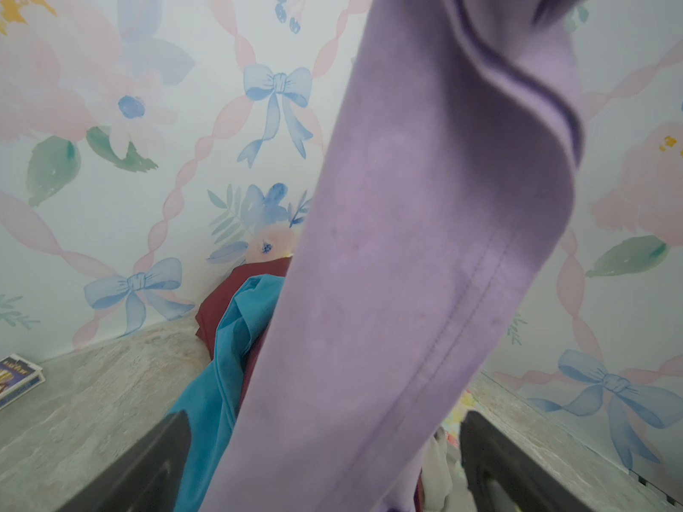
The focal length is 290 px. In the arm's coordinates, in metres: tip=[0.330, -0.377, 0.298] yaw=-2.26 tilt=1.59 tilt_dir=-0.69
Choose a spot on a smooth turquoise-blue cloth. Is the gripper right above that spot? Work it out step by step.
Smooth turquoise-blue cloth: at (231, 354)
Spot straight below the gripper: below the picture
Error right in the picture: about -0.086 m
Error up in the picture: about 0.205 m
Picture right, in the arm's axes = (cos(yaw), sin(yaw)) = (cos(-2.26), sin(-2.26)) = (-0.636, -0.772)
Picture up, in the arm's axes = (-sin(yaw), cos(yaw)) = (0.772, -0.636)
Move = error right * picture right + error up * picture up = -0.086 * (-0.636, -0.772) + 0.205 * (0.772, -0.636) = (0.213, -0.064) m
Goal = tip + move = (0.330, -0.377) + (0.213, -0.064) = (0.543, -0.441) m
Length of the move = sqrt(0.213^2 + (-0.064)^2) = 0.222 m
Lined up (within 0.02 m)? 0.222 >= 0.02, so no
